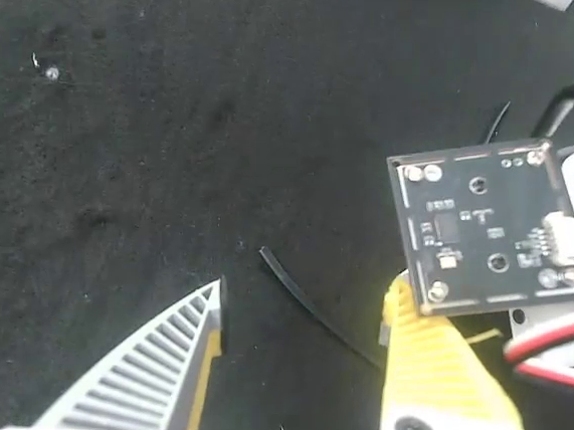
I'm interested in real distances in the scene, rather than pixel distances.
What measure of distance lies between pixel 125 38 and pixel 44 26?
0.041 m

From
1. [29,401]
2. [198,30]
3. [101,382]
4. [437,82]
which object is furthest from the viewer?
[437,82]

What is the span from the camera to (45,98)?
0.220 m

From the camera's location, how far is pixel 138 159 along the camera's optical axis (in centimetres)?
22.0

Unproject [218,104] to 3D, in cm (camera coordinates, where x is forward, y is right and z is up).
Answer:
(24.8, -3.7, 6.0)

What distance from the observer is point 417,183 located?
0.371 ft

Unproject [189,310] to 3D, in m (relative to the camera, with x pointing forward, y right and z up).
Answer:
(0.109, -0.023, -0.023)

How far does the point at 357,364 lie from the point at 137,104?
0.545 ft

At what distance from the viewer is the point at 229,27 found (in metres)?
0.277

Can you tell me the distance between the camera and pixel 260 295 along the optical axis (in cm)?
20.7

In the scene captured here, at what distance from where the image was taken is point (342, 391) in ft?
0.652

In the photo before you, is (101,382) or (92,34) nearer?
(101,382)

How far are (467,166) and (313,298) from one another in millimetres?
118

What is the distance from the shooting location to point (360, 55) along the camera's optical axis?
29.9 cm

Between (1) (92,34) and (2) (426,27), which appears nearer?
(1) (92,34)

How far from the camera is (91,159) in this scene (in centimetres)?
21.3

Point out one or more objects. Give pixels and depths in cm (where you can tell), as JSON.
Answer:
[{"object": "small circuit board", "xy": [490, 225], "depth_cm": 10.8}, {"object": "thin wire", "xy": [288, 281]}]

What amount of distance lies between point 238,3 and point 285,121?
93mm
